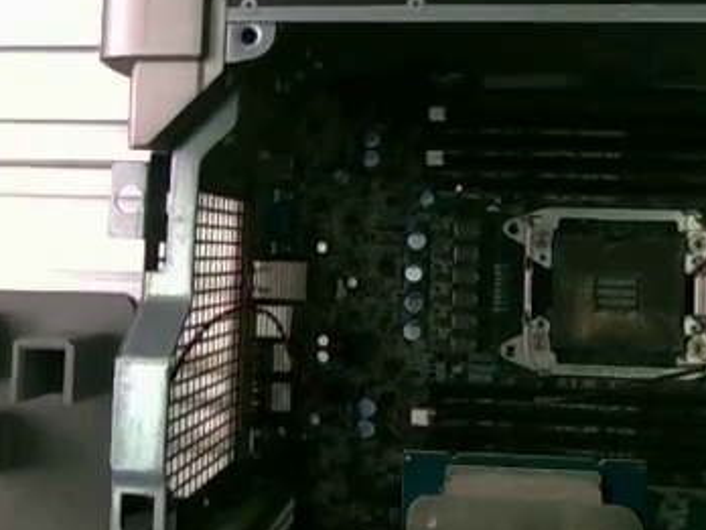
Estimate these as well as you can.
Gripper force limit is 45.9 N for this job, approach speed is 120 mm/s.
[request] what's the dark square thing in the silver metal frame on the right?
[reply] It's a CPU socket on the motherboard.
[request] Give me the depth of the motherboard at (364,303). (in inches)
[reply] The range from the camera to the motherboard at (364,303) is 14.8 in.
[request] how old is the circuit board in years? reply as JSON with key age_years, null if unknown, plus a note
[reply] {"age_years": null, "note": "can't tell the board's age from a photo"}
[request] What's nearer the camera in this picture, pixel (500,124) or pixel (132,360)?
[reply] From the camera's viewpoint, the closer of pixel (500,124) and pixel (132,360) is pixel (132,360).
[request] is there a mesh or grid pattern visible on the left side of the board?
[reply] Yes, there is.
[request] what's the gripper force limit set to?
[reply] The gripper force limit is 45.9 N.
